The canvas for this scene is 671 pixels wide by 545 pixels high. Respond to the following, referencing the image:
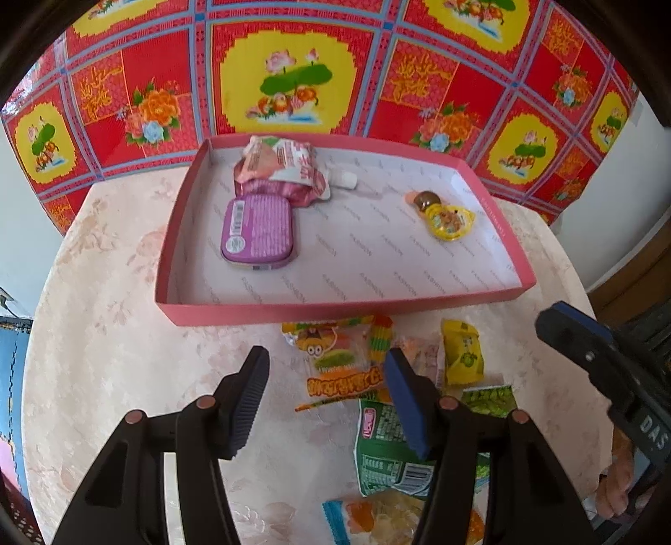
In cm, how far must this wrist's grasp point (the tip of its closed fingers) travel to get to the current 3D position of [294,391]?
2.9

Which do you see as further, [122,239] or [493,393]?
[122,239]

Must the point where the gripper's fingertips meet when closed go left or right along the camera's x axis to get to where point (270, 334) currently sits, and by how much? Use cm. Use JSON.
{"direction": "left", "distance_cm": 3.2}

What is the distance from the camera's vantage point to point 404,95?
181 millimetres

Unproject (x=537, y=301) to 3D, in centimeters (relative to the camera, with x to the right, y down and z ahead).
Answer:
(22.0, 1.7, 19.7)

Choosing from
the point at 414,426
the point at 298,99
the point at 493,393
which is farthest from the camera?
the point at 298,99

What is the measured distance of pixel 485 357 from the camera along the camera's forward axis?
0.160 meters

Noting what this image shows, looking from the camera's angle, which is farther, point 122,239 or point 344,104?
point 344,104

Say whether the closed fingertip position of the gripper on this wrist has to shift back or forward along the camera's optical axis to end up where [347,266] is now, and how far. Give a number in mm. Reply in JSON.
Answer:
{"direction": "forward", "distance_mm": 48}

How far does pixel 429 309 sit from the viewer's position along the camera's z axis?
0.163 metres

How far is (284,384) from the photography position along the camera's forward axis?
13.4cm

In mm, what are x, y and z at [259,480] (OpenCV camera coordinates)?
(-34, 103, 103)

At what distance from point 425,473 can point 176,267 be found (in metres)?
0.178

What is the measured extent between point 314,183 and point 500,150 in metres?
0.241

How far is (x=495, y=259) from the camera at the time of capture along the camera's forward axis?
213mm

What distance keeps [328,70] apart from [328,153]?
8.7 centimetres

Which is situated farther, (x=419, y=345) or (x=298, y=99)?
(x=298, y=99)

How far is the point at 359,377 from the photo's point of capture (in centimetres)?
11.8

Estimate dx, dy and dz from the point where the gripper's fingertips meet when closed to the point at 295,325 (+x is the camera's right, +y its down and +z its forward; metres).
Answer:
(-0.015, -0.013, 0.004)

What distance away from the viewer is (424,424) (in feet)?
0.217

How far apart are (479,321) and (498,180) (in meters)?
0.228

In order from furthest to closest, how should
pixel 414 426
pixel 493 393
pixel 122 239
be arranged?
pixel 122 239, pixel 493 393, pixel 414 426

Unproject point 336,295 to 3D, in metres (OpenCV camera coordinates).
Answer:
(0.008, 0.007, 0.167)

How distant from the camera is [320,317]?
0.451 ft

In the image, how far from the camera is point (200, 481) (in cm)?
4.2

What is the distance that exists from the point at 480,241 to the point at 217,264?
239 mm

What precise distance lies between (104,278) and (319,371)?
0.174 m
